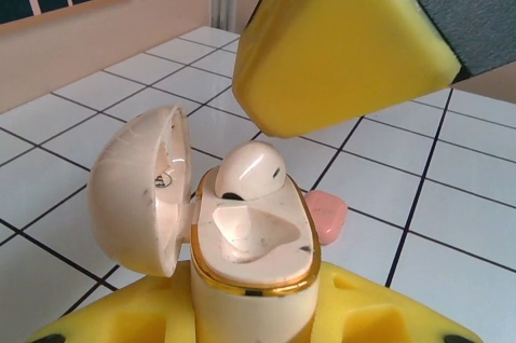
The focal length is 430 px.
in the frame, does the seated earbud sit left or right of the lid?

right

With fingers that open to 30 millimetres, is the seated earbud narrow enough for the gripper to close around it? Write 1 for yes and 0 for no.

1

